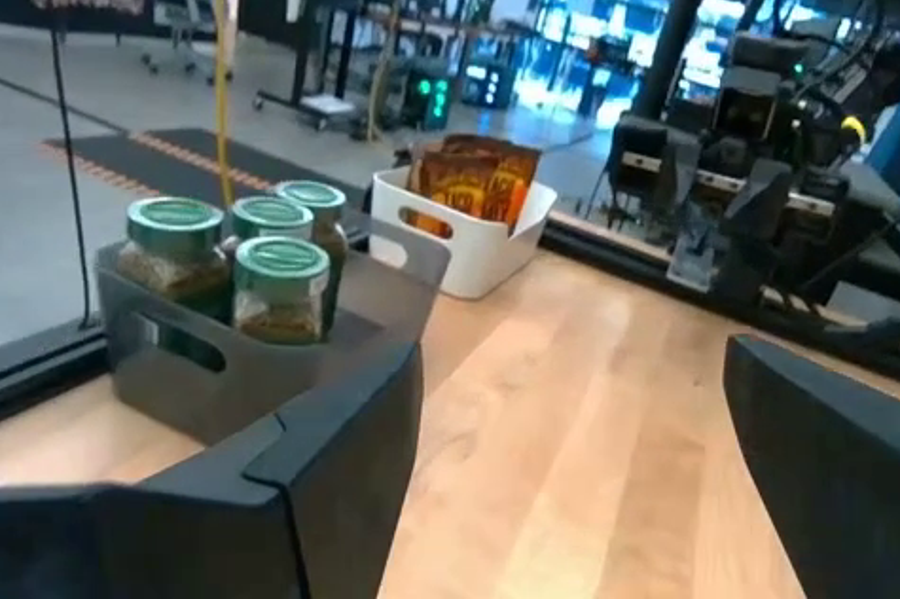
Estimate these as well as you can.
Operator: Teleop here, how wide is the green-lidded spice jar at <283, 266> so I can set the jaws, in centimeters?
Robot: approximately 4.2 centimeters
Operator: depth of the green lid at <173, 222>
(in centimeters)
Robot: approximately 30.4 centimeters
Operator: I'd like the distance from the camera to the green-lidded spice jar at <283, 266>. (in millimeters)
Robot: approximately 297 millimeters
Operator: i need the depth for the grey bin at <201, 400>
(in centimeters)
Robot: approximately 31.6 centimeters
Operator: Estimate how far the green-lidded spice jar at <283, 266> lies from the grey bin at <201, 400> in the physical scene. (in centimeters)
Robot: approximately 8.8 centimeters
